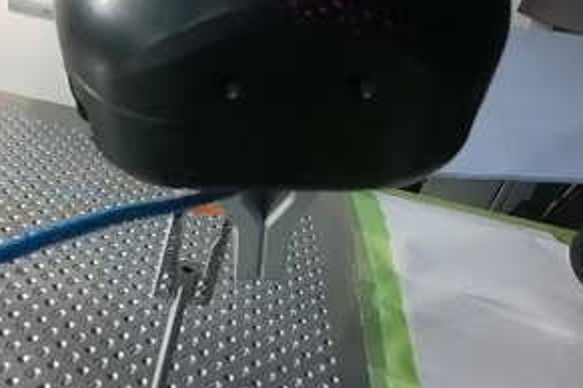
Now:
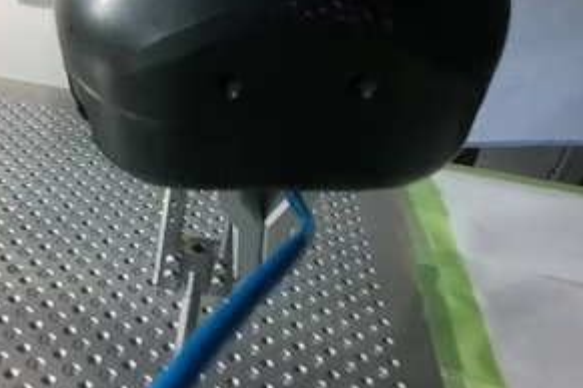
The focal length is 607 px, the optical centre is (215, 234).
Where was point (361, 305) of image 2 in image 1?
[309, 312]
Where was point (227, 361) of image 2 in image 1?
[198, 355]
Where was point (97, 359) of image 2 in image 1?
[91, 349]
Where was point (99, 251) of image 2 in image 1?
[92, 257]
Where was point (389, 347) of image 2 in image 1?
[329, 347]
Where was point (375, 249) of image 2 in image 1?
[325, 264]
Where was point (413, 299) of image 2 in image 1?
[353, 309]
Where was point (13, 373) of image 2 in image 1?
[23, 358]
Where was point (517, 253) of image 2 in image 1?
[444, 272]
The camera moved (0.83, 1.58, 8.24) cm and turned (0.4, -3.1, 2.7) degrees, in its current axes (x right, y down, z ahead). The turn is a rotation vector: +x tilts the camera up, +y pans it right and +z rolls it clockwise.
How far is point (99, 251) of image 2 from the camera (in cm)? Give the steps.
In image 1: (92, 257)
Lens distortion: small
Without the rotation = (92, 257) rotated by (-0.4, 3.1, -2.7) degrees = (127, 266)
Parallax in x = 127 − 99 = 28 px
Pixels from centre = 127 − 215 = -88 px
Depth = (focal length × move right − pixels from centre × move ahead) / parallax = (607 × 0.83 − (-88) × 8.24) / 28 = (503.81 − (-725.12)) / 28 = 1228.93 / 28 = 43.9 cm
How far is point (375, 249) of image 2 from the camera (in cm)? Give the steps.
In image 1: (325, 264)
Lens distortion: small
Without the rotation = (325, 264) rotated by (-0.4, 3.1, -2.7) degrees = (361, 263)
Parallax in x = 361 − 375 = -14 px
Pixels from centre = 361 − 215 = 146 px
Depth = (focal length × move right − pixels from centre × move ahead) / parallax = (607 × 0.83 − 146 × 8.24) / (-14) = (503.81 − 1203.04) / (-14) = -699.23 / (-14) = 49.9 cm
